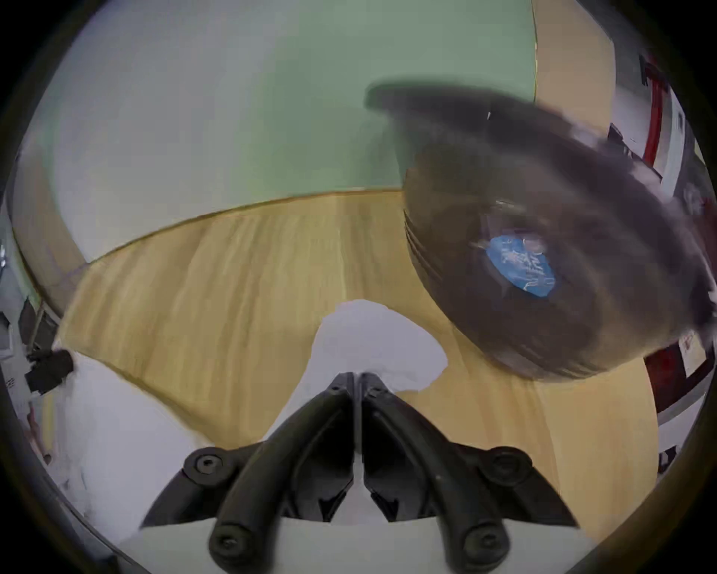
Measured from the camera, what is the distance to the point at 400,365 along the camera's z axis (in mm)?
147

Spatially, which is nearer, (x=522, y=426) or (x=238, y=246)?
(x=522, y=426)

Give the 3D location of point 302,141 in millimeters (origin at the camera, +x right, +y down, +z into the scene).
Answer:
(-80, -208, 250)

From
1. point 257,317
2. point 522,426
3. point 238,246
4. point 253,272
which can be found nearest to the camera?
point 522,426

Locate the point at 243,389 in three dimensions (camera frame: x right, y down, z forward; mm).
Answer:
(-92, 81, 141)

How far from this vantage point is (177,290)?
209mm

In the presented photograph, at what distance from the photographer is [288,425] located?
0.212 ft

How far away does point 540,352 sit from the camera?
4.13 inches

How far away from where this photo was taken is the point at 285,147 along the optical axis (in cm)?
25.3

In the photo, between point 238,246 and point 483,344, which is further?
point 238,246

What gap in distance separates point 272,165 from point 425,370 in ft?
1.08

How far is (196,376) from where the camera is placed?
0.14 meters

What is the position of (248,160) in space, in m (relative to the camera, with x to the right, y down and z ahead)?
(-0.167, -0.192, 0.256)

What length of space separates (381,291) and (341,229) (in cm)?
11.0

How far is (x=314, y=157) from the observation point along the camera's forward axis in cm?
27.1

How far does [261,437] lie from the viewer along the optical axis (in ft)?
0.39

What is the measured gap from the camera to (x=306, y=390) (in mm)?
141

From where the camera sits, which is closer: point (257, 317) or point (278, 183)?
point (257, 317)

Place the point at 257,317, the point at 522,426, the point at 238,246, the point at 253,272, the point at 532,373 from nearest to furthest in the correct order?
the point at 522,426
the point at 532,373
the point at 257,317
the point at 253,272
the point at 238,246

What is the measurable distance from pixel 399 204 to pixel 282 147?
193 millimetres

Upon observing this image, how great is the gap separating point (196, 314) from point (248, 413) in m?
0.13

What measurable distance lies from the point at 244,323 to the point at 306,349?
0.07 meters

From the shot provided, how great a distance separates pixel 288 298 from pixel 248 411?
108mm
